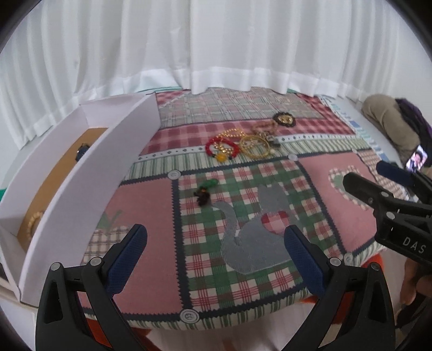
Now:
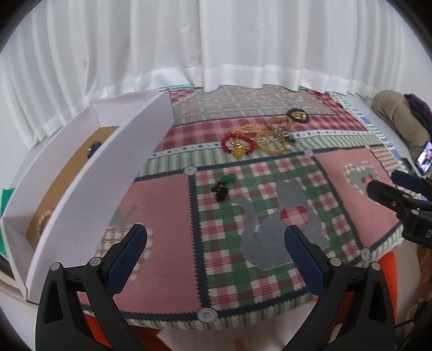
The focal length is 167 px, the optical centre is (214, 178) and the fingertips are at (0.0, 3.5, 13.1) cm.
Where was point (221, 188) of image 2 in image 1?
[203, 192]
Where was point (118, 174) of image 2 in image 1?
[105, 178]
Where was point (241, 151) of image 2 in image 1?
[224, 156]
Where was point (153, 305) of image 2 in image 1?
[138, 306]
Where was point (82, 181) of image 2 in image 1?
[72, 183]
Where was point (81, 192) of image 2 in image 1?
[69, 196]
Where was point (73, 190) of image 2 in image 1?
[63, 192]
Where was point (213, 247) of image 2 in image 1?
[194, 251]
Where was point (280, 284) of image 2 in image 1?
[259, 288]
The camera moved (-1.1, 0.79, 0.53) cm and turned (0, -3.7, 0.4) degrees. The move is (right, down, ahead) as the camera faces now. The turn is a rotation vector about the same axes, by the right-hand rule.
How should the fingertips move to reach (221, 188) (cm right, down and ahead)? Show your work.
Same point in image 1: (203, 192)
Lens distortion: small
Corrected for the turn = (203, 192) rotated by (0, 3.7, -0.4) degrees = (214, 192)
Disparity in x = 214 − 221 = -7 px, too small to triangulate
Depth ≈ 25.6 cm
Right of the camera = (x − centre x) × depth / focal length = (221 − 214) × 25.6 / 167 = 1.1 cm
Down from the camera = (y − centre y) × depth / focal length = (188 − 178) × 25.6 / 167 = 1.5 cm
Offset = (right, down, depth) − fingertips = (1.1, 1.5, 25.6) − (0.0, 3.5, 13.1) = (1.1, -2.0, 12.5) cm
Is that point where the fingertips would close? no
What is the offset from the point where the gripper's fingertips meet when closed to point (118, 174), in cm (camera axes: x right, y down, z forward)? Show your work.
Same point in image 1: (105, 178)
Lens distortion: too large to triangulate
Depth ≈ 24.4 cm
Right of the camera ≈ -15.8 cm
Down from the camera ≈ -0.8 cm
Offset = (right, down, depth) − fingertips = (-15.8, -0.8, 24.4) − (0.0, 3.5, 13.1) = (-15.8, -4.3, 11.3) cm
Is that point where the fingertips would close? no
